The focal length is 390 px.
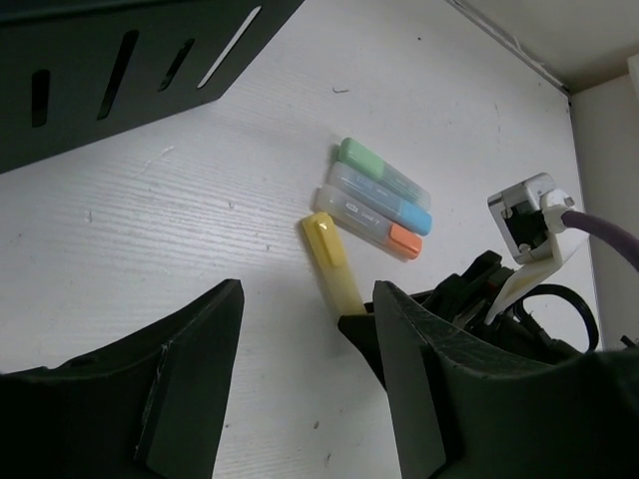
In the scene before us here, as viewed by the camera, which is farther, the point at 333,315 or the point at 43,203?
the point at 333,315

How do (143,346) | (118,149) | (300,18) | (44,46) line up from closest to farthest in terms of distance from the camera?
(143,346)
(44,46)
(118,149)
(300,18)

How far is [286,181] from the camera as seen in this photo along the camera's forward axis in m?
0.308

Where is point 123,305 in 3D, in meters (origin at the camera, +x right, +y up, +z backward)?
(-0.116, -0.035, -0.225)

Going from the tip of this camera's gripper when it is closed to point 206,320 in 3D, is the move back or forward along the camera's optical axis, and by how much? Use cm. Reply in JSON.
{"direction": "back", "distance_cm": 4.6}

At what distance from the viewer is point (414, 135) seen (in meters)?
0.417

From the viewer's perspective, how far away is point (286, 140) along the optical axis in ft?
1.032

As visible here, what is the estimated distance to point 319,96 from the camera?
1.130 feet

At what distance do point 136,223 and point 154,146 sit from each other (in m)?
0.053

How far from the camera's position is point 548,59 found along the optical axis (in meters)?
0.697

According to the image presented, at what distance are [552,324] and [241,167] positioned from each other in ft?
1.577

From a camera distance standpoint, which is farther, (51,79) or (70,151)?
(70,151)

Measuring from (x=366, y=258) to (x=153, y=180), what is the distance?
0.607ft

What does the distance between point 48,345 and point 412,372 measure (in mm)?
200

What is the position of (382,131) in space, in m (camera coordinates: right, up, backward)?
(0.060, 0.113, -0.388)

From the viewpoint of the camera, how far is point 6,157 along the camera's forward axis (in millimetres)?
184

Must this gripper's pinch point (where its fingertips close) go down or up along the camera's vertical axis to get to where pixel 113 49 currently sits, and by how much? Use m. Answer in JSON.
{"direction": "up", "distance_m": 0.090}

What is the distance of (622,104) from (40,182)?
0.878 meters

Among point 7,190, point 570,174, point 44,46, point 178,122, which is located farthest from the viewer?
point 570,174

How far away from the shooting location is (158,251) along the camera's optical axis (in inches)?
9.53

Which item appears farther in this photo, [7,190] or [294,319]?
[294,319]

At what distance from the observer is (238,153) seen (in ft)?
0.941

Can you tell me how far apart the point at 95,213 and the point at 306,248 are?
147 millimetres

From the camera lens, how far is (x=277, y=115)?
0.313 m

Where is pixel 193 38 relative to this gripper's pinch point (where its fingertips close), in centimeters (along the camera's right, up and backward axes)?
(-5.2, 10.8, -2.3)

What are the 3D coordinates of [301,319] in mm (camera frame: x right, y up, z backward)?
(-16, -56, -295)

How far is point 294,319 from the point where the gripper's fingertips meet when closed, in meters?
0.148
